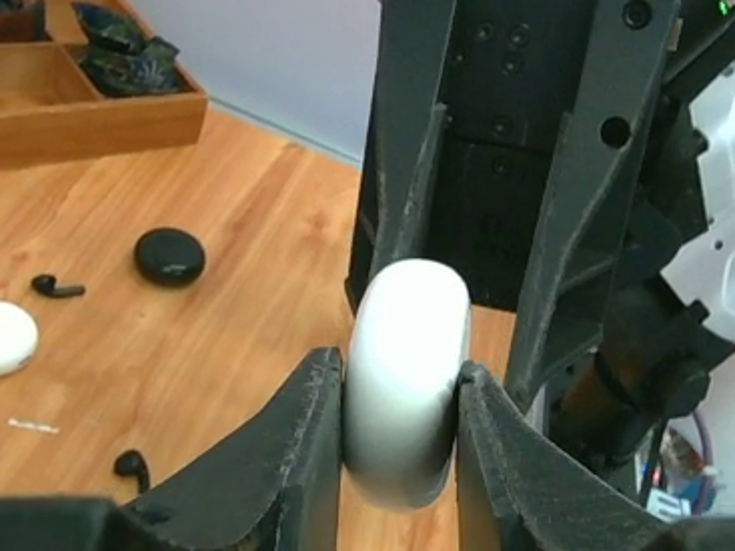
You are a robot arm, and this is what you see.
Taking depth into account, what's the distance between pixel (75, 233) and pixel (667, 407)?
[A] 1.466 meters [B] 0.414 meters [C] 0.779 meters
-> [B]
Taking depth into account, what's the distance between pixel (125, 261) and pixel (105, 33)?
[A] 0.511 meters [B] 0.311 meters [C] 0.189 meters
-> [C]
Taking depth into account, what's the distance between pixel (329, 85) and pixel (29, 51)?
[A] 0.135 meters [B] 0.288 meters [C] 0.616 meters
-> [B]
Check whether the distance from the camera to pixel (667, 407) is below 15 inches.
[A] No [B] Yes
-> [A]
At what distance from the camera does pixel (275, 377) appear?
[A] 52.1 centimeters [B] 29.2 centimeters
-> [A]
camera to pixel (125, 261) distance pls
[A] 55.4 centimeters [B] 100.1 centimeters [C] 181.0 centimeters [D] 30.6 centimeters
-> [A]
